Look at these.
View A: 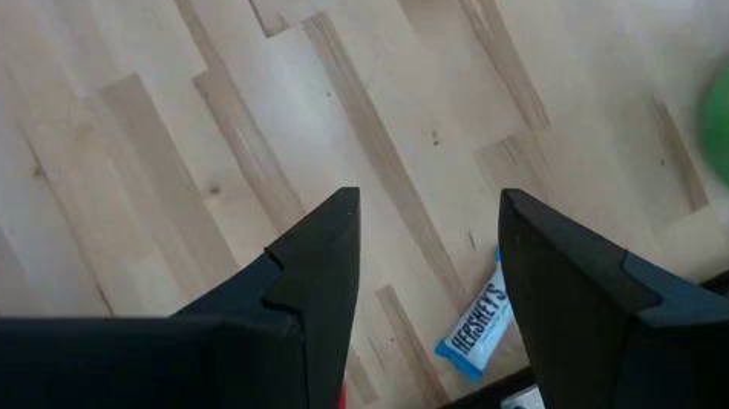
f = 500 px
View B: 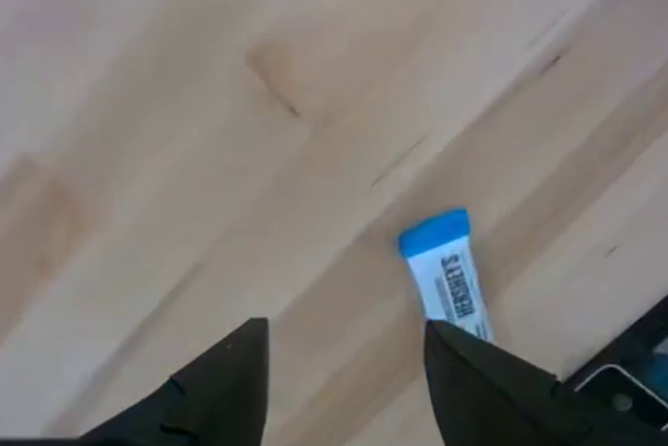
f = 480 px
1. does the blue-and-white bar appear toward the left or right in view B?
right
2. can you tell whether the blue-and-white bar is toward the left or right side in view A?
right
